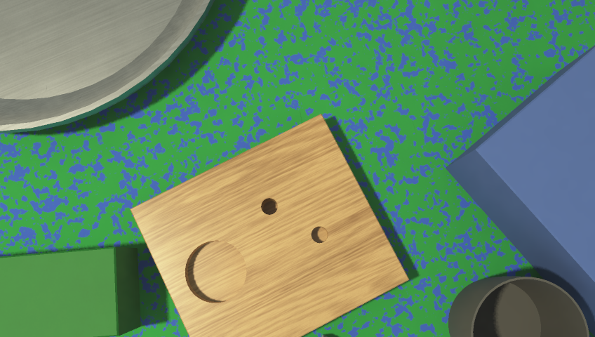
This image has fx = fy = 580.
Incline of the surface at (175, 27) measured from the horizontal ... 28°
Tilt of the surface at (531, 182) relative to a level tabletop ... 0°
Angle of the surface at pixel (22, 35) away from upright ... 90°
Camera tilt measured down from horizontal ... 81°
